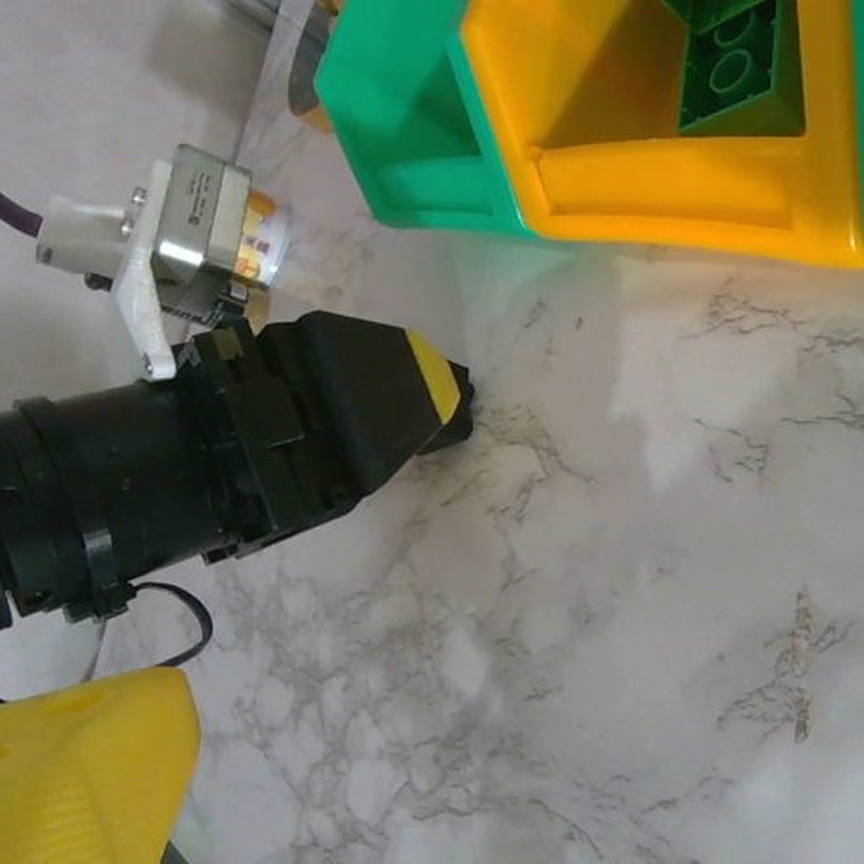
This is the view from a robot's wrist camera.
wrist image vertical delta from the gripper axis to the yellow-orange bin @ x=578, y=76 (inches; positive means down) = -3
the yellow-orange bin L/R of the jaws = right
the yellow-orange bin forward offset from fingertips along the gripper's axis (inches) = 7
